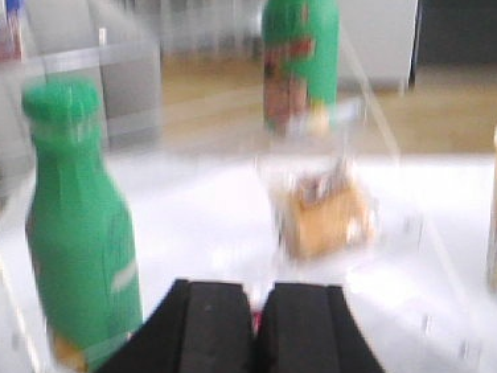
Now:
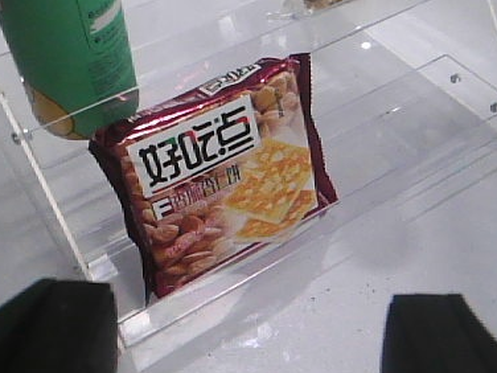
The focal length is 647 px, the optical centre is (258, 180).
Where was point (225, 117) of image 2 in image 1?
hidden
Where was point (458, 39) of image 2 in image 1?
[427, 287]
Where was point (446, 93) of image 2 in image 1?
[417, 338]
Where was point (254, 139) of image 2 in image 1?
out of view
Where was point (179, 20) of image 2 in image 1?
[180, 271]
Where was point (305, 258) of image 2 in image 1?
out of view
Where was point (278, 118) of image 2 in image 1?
hidden
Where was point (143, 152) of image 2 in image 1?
out of view
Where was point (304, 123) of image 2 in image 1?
hidden
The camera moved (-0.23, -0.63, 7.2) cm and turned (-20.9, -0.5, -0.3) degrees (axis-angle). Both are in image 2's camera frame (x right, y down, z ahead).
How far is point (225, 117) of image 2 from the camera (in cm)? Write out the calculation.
Match in image 1: hidden, so can't triangulate
Depth ≈ 37.5 cm
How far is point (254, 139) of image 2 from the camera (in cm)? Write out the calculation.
Match in image 1: out of view, so can't triangulate
Depth ≈ 39.2 cm
